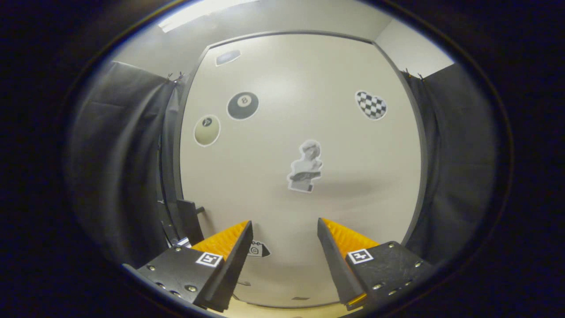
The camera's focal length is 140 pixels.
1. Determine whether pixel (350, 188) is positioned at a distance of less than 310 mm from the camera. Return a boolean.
True
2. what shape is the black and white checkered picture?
it's a rounded oval, a bit like an egg.
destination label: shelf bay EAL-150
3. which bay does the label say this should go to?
bay EAL-150
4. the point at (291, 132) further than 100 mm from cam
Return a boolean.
True
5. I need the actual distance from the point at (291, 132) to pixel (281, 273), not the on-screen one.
224 mm
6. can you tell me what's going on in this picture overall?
it's a fisheye view past two gripper fingers toward a pale, flat panel with several cutout-style pictures on it. dark curtain-like material hangs on both sides, and there's a bright light near the top.
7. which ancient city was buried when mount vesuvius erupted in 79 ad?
pompeii was buried by that eruption.
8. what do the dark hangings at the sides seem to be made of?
they look like some kind of black fabric or sheeting.
